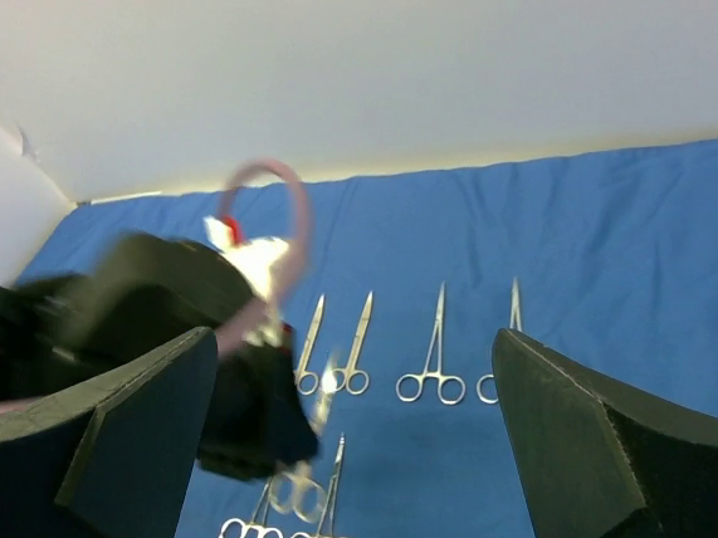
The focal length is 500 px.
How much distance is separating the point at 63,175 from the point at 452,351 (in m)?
0.825

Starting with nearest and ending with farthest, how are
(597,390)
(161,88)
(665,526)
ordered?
(665,526) < (597,390) < (161,88)

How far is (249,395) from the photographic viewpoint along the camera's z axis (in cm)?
29.8

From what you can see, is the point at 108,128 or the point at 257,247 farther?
the point at 108,128

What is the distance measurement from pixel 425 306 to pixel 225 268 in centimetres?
37.9

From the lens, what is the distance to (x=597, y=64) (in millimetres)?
588

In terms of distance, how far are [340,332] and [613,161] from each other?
0.417 m

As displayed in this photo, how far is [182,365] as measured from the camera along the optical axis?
0.122m

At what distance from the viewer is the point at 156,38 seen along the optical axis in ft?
2.193

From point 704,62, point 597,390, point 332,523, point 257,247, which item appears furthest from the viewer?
point 704,62

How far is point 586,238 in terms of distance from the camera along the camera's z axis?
0.581m

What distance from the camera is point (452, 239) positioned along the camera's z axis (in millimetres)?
639

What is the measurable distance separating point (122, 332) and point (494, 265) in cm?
47.4

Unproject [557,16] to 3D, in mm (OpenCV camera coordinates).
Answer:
(224, -284, 555)

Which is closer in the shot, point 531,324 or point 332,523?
point 332,523

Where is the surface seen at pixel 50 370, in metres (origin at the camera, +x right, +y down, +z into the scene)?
(-0.127, 0.042, 0.201)

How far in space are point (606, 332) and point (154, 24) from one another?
67.3 cm

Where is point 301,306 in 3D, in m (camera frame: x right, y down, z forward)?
(-0.075, 0.048, 0.639)

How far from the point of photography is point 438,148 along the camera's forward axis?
729 mm

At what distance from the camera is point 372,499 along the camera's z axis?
1.523 ft

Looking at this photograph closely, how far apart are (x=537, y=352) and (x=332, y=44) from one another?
1.982 ft

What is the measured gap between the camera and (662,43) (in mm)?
556

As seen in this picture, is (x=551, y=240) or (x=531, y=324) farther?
(x=551, y=240)
